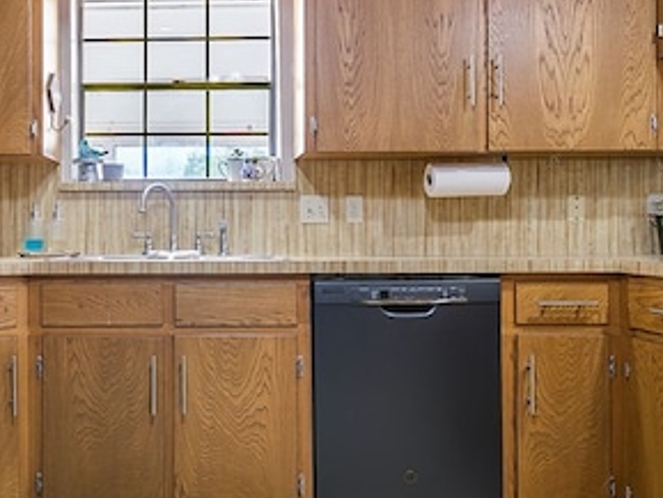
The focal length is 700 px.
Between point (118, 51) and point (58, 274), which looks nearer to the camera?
point (58, 274)

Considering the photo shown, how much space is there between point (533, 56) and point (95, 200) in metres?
1.70

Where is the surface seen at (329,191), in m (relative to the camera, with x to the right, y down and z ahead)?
(-0.03, -0.23, 2.85)

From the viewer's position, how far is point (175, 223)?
107 inches

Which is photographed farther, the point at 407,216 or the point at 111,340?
the point at 407,216

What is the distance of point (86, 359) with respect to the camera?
217 centimetres

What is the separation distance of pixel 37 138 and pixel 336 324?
4.09 feet

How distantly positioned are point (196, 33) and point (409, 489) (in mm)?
1948

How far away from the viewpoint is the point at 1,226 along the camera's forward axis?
259 cm

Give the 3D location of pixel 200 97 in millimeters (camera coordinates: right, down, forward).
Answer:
(-563, -648, 2941)

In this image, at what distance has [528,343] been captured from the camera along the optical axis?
96.0 inches

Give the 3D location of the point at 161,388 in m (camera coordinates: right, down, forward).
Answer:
(-0.55, 0.45, 2.21)

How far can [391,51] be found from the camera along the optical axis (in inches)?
102

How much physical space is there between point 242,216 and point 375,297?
726 millimetres

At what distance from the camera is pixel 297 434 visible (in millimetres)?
2299

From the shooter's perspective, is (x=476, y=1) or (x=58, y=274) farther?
(x=476, y=1)

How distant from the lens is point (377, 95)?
8.49 feet

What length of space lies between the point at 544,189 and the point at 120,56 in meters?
1.80

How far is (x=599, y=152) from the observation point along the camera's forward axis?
284cm

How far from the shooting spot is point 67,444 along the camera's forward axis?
2.16 m

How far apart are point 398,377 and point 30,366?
1.17 metres
